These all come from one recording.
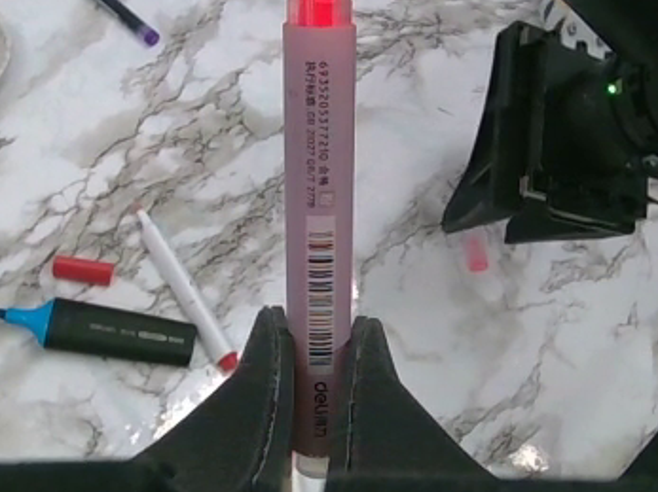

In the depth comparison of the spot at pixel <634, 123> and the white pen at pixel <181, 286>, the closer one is the spot at pixel <634, 123>.
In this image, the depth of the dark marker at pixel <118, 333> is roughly 0.385 m.
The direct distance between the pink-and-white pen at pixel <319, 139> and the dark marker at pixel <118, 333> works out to 0.298 m.
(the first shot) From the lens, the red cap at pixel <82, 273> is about 0.401 m away.
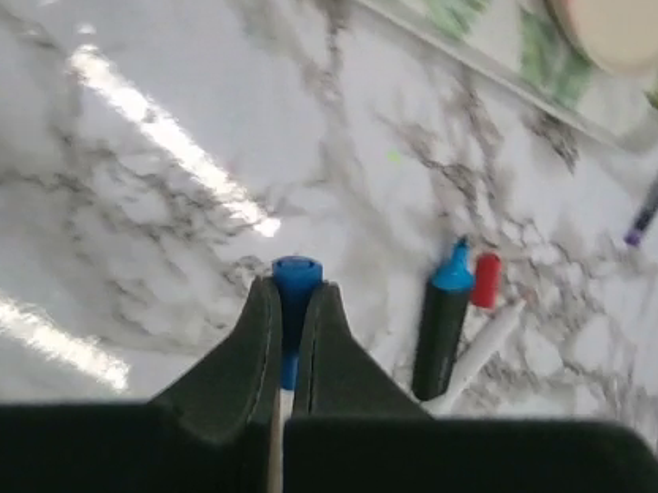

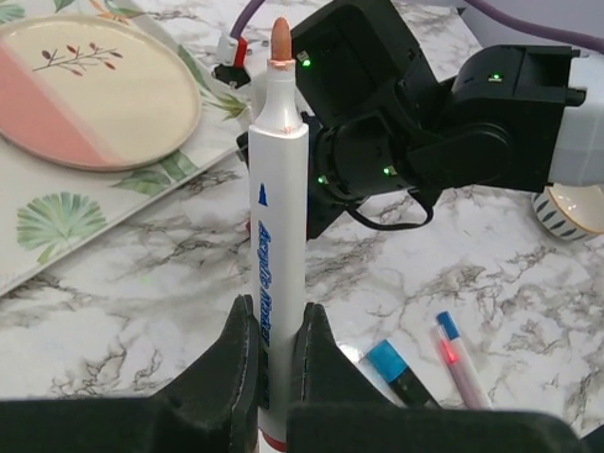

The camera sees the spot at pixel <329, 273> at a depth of 0.489 m.
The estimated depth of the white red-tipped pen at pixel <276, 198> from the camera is 0.099 m.
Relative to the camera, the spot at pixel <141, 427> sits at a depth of 0.034 m.
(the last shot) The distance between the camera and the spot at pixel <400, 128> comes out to 0.290 m.
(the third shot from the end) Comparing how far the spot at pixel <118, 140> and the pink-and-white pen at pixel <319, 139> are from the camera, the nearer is the pink-and-white pen at pixel <319, 139>.
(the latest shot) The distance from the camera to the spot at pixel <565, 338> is 0.560 m.
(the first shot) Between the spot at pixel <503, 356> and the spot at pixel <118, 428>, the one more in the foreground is the spot at pixel <118, 428>.
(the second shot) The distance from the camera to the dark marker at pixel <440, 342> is 0.336 m.
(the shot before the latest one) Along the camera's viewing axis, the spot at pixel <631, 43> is 0.342 m out.
